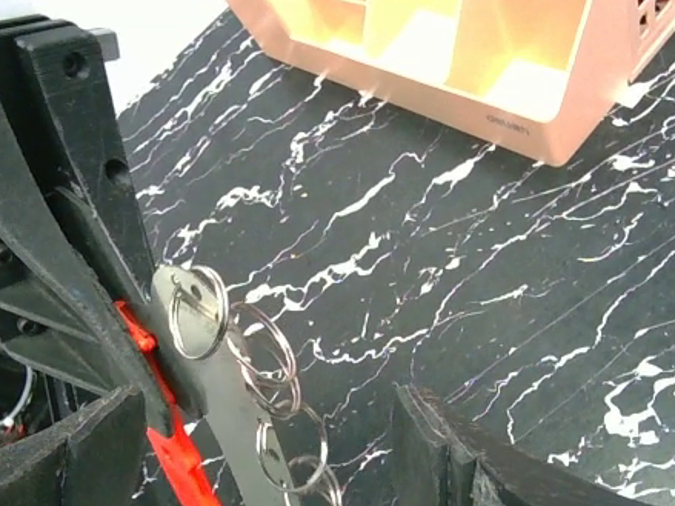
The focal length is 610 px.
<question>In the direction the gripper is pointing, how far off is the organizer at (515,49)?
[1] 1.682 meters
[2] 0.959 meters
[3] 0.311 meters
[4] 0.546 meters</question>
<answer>3</answer>
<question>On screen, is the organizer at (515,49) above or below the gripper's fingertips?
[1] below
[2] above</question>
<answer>2</answer>
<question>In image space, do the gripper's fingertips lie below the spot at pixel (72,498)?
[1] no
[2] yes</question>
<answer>1</answer>
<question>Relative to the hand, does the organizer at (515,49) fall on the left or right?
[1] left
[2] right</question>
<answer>2</answer>
